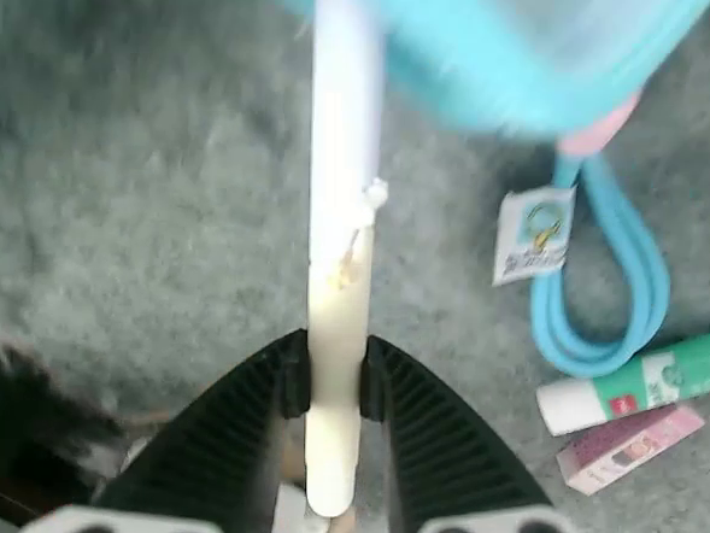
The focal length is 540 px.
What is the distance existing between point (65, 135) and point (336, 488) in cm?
14.0

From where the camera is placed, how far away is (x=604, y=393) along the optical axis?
0.660ft

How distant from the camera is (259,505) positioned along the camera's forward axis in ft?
0.29

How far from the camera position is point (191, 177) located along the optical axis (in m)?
0.19

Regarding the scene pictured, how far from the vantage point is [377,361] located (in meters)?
0.12

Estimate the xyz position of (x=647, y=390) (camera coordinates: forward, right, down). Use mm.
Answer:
(196, 107, 45)

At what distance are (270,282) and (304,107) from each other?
6.8 cm

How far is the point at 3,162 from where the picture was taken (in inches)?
7.41

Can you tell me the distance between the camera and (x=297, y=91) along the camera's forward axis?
0.550ft

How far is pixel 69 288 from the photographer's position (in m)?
0.21

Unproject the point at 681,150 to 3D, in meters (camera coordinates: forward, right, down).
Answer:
(0.167, 0.102, -0.036)

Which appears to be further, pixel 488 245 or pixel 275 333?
pixel 275 333

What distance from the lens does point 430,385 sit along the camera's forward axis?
0.11 metres

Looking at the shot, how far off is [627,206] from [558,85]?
9.4 cm

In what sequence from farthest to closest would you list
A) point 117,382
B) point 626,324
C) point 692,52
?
point 117,382 > point 626,324 > point 692,52

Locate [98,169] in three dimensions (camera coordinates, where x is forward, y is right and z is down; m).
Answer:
(0.187, -0.086, -0.033)

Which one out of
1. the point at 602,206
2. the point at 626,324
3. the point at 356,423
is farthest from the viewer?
the point at 626,324

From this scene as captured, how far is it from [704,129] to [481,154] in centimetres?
6.7

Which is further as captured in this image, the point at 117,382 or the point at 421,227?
the point at 117,382

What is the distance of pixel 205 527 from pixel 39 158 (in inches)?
6.23

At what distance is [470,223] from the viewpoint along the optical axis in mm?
186

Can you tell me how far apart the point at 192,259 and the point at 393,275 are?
0.245 ft

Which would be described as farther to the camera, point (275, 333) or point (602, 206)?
point (275, 333)
